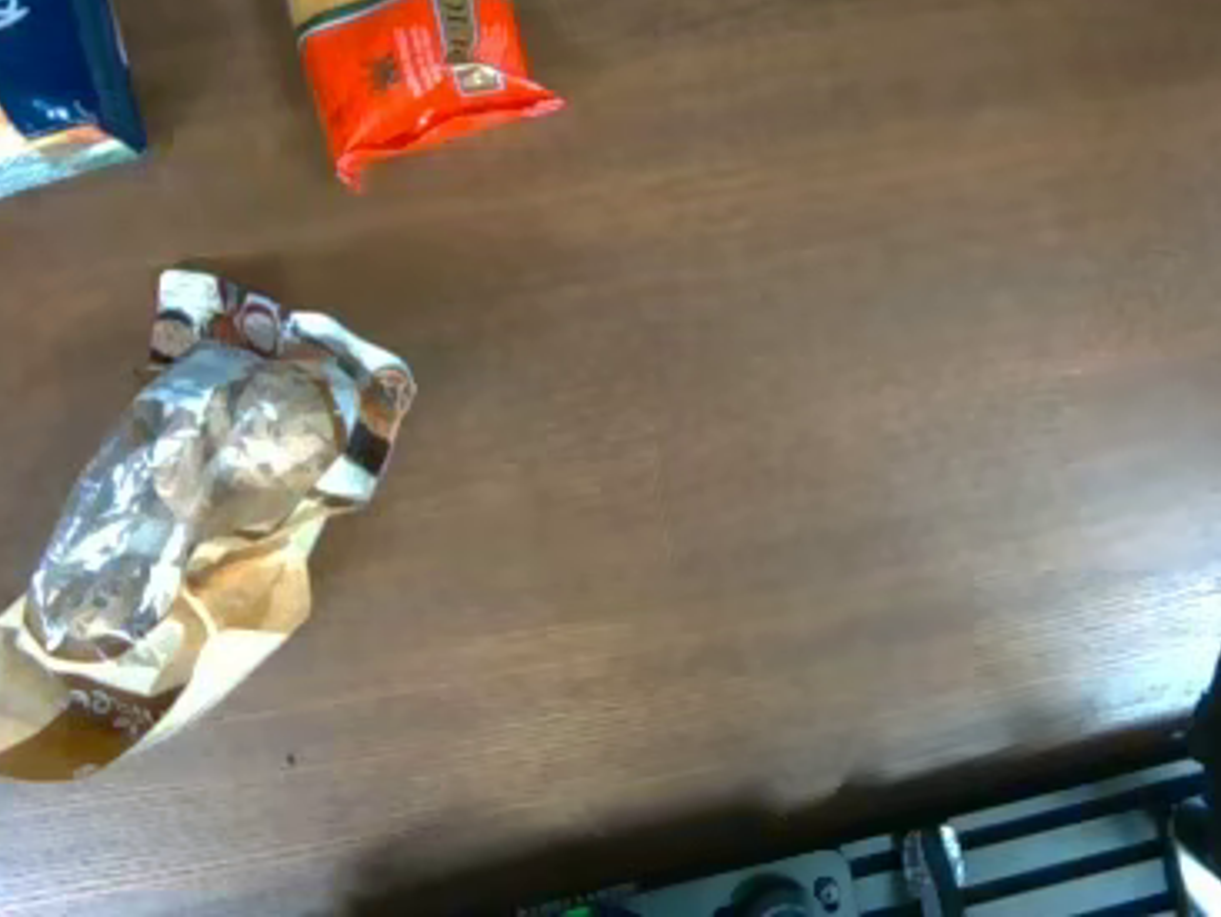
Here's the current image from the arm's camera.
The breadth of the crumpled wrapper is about ninety-one millimetres.
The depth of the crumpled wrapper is three hundred sixty-three millimetres.
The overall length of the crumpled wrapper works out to one hundred eighty-one millimetres.
